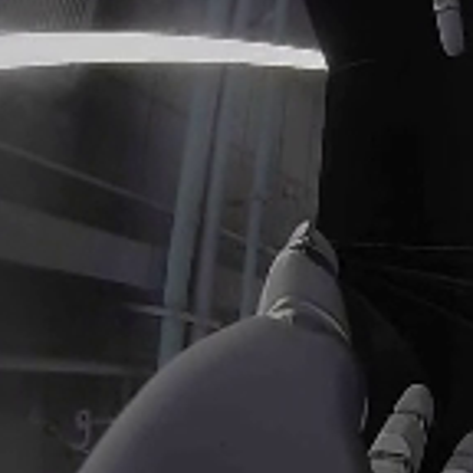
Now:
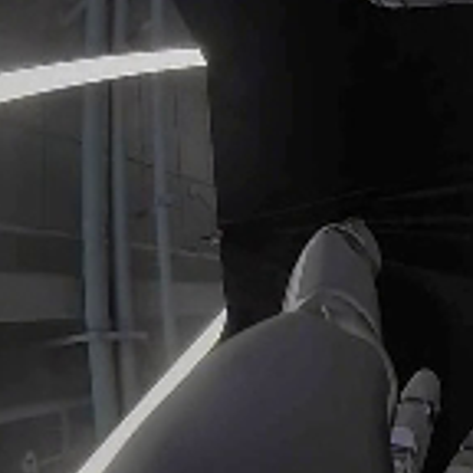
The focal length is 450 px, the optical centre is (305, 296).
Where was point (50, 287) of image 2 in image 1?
[134, 253]
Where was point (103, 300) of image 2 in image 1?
[184, 279]
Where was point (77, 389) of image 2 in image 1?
[143, 359]
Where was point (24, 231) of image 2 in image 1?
[118, 192]
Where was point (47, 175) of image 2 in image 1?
[149, 142]
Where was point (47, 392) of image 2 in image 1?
[114, 355]
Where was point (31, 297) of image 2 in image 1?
[114, 258]
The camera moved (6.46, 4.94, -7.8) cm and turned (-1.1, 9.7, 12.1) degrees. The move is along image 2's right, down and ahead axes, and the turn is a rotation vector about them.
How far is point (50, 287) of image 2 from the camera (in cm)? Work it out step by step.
Match in image 1: (134, 253)
Lens distortion: too large to triangulate
Estimated depth ≈ 215.7 cm
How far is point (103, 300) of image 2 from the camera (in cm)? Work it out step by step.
Match in image 1: (184, 279)
Lens distortion: too large to triangulate
Estimated depth ≈ 218.3 cm
